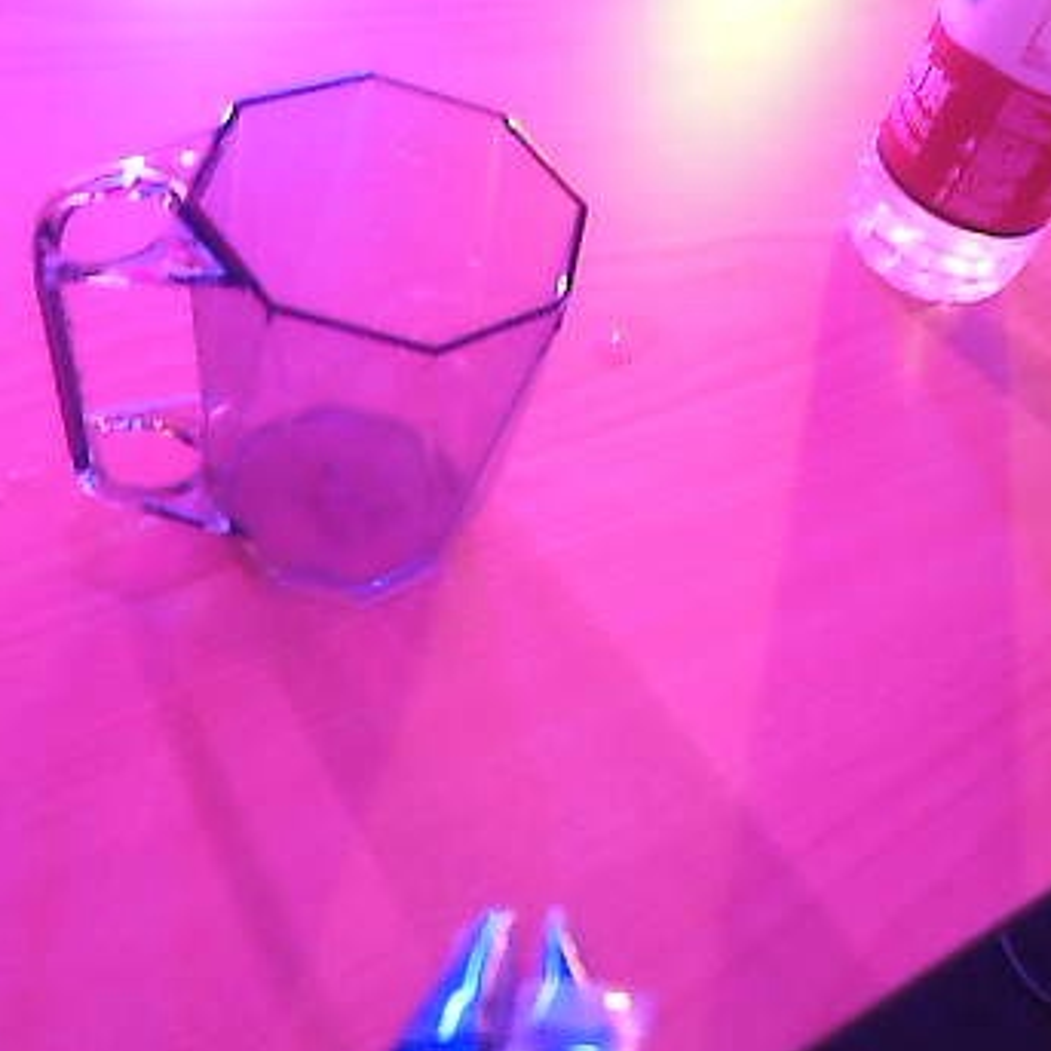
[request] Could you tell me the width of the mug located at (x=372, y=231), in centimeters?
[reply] Around 10.0 centimeters.
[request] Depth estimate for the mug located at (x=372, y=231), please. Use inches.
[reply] Around 13.0 inches.
